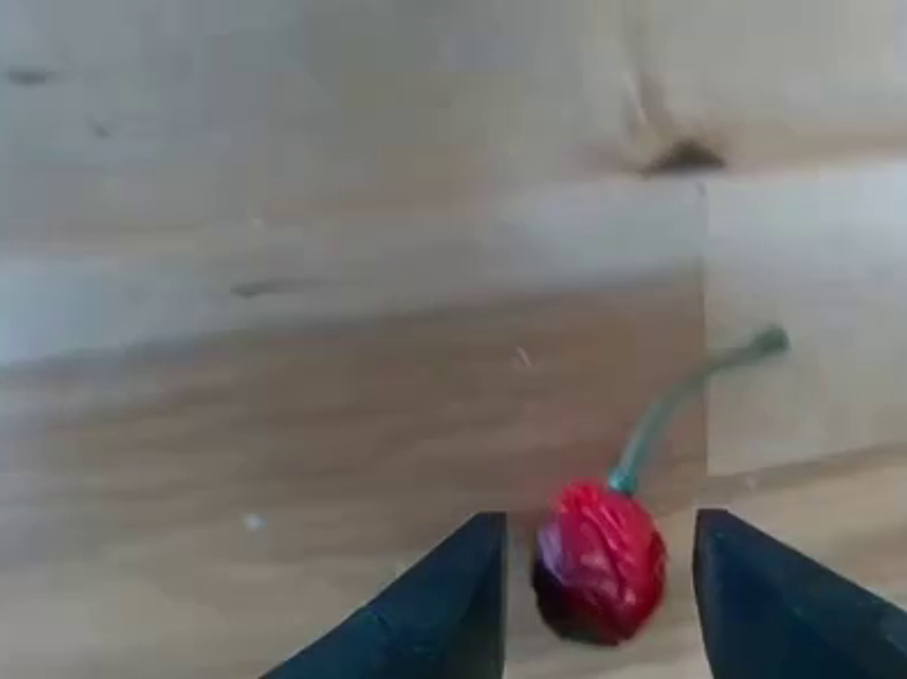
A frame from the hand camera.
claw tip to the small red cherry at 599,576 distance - 0.6cm
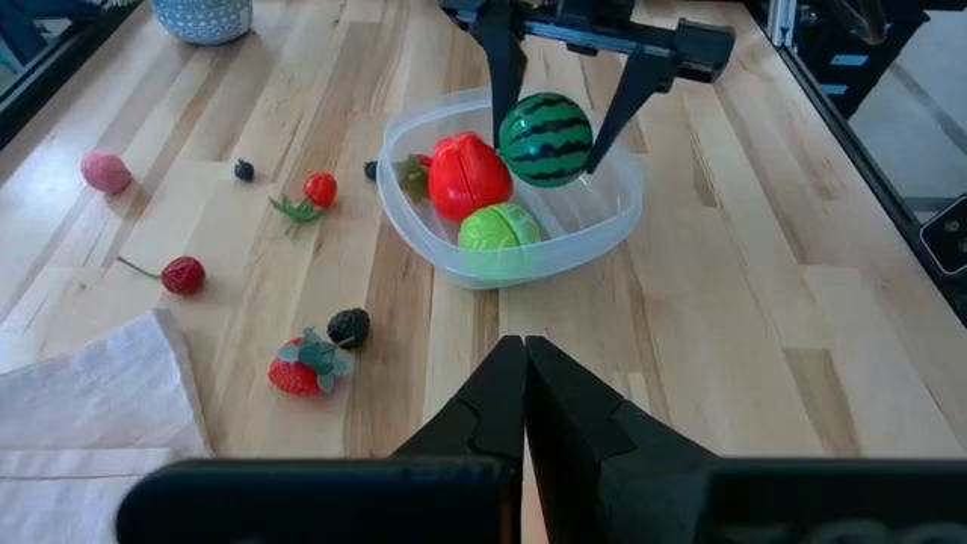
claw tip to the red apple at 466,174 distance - 23.2cm
